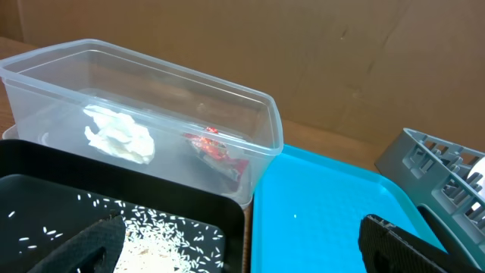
What's the approach-axis offset to the white tissue at 123,140 from the fingertips? Report lengths in inches. Just the number.
6.9

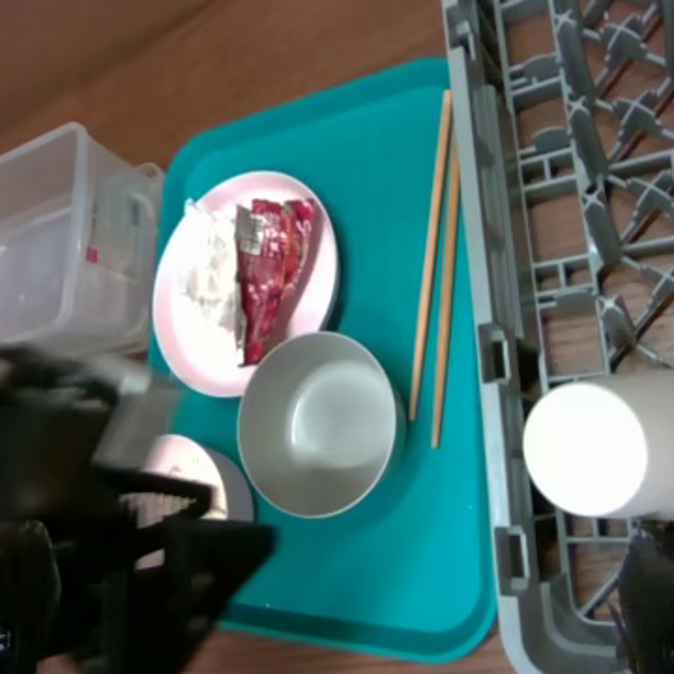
What's the approach-axis offset to the bowl at 322,410 from the fingertips? Report lengths in inches. Just the number.
12.0

